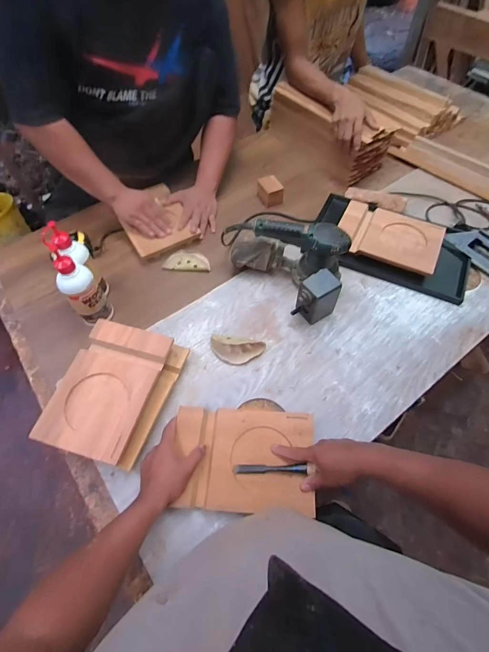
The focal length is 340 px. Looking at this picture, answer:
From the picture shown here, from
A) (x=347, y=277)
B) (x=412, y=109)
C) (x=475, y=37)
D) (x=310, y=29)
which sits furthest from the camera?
(x=475, y=37)

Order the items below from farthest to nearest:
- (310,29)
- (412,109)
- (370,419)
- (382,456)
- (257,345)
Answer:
(412,109) > (310,29) > (257,345) > (370,419) > (382,456)

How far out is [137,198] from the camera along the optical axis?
88.9cm

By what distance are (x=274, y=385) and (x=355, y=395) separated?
16.5cm

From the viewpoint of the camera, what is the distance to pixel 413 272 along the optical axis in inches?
33.29

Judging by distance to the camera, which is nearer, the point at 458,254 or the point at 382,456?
the point at 382,456

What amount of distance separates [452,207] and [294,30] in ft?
2.291

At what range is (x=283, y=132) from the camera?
45.44 inches

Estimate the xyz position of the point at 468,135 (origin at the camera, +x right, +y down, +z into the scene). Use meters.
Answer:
(0.808, -0.690, 1.230)

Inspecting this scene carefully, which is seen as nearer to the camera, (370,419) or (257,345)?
(370,419)

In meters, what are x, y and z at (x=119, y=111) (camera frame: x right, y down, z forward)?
(-0.308, -0.529, 0.841)

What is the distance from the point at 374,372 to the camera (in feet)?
2.344

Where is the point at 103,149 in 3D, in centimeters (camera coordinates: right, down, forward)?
(-36.1, -45.0, 87.1)

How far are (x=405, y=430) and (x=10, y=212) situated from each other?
7.920 ft

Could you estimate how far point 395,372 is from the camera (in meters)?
0.711

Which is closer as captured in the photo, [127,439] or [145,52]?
[127,439]

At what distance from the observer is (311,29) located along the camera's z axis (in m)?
1.024

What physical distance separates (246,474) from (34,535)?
1.279 meters

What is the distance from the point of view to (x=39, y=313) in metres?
0.849

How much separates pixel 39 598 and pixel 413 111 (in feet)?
5.110

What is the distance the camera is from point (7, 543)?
135.1 centimetres

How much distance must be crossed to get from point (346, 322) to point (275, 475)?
0.377m

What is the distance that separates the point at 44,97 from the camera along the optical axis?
784 millimetres
